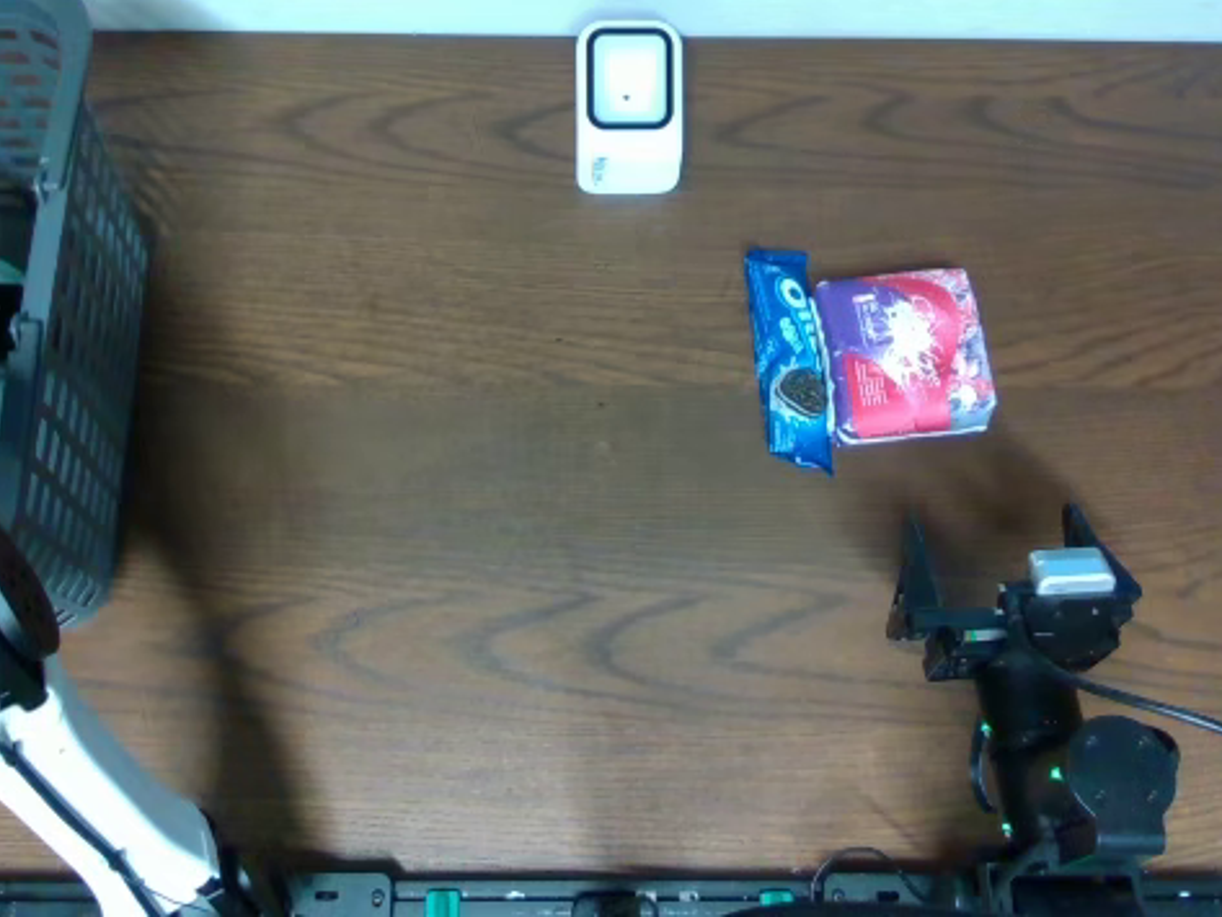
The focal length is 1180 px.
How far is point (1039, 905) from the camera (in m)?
0.63
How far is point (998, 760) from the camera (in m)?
0.69
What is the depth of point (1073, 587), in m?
0.76
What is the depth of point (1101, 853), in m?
0.58
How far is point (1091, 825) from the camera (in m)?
0.59
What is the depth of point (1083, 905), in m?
0.63
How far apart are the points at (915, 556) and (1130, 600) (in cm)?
12.6
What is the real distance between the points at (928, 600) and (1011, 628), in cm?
4.9
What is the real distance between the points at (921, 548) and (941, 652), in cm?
6.7
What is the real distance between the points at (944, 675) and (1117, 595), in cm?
11.2
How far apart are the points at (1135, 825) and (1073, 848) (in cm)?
4.0
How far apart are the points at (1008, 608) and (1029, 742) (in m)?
0.08
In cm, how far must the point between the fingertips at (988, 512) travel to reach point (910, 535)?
5.9
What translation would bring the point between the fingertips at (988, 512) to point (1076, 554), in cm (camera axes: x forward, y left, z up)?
-0.8, -5.3, -2.6
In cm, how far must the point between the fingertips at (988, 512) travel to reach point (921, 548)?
6.1
